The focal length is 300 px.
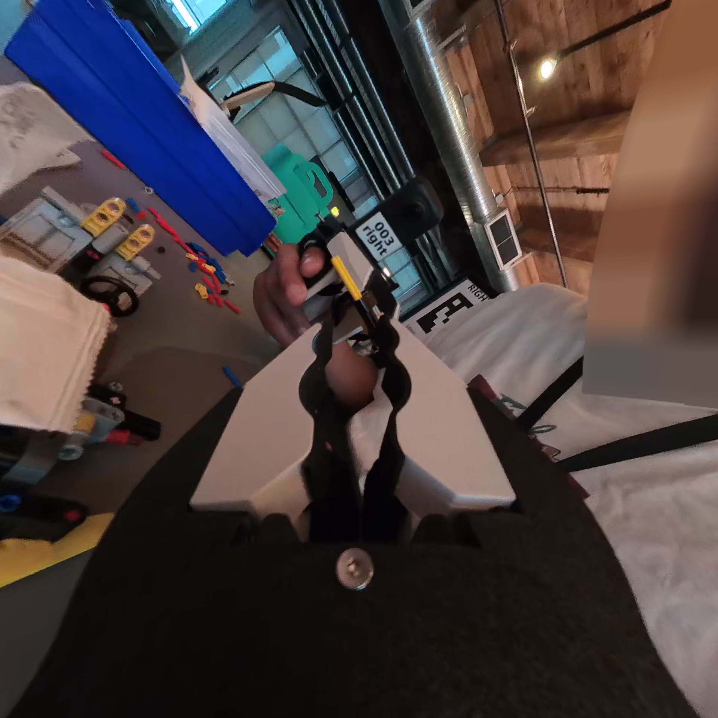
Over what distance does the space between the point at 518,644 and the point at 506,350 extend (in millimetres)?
364

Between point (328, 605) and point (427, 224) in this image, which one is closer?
point (328, 605)

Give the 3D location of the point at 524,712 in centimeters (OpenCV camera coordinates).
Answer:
(2.0, 4.3, 3.7)

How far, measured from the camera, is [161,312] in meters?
0.24

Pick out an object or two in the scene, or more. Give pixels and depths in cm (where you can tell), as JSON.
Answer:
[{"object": "black ring", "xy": [110, 297]}, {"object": "yellow sleeve", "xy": [345, 276], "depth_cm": 16.3}, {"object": "blue bin", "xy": [136, 109], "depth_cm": 33.2}, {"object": "grey-and-yellow subassembly", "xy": [105, 233], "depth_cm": 14.9}]

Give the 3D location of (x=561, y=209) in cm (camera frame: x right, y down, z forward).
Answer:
(245.0, -180.4, 363.8)

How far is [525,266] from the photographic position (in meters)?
4.54

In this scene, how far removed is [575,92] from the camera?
2709 mm

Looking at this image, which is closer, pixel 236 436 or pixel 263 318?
pixel 236 436

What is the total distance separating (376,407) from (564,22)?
3.81m

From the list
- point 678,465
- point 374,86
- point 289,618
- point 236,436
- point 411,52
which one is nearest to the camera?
point 289,618

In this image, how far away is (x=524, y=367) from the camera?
0.34 meters

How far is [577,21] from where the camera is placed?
2365mm

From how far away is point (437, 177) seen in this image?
15.019ft

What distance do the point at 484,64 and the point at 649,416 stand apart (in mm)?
4686

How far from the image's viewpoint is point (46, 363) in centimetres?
9.3

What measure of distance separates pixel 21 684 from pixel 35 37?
48.2cm

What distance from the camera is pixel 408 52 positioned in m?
2.97
